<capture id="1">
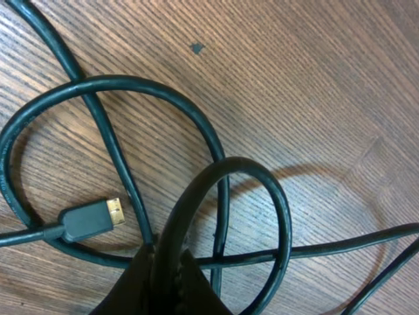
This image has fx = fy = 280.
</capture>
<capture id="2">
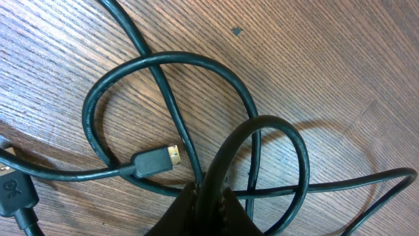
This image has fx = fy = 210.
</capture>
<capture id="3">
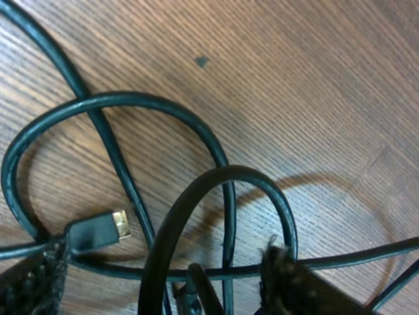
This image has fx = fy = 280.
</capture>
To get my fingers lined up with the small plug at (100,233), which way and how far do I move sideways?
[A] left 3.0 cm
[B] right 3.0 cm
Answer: A
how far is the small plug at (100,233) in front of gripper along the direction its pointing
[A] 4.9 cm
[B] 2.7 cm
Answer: B
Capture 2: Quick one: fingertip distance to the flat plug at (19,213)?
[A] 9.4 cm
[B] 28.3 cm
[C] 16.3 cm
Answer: A
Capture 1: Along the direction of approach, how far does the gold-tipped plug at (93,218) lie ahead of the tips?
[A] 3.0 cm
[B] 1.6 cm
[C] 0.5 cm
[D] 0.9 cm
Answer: A
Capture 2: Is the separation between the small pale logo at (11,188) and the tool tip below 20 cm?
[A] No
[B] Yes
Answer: B
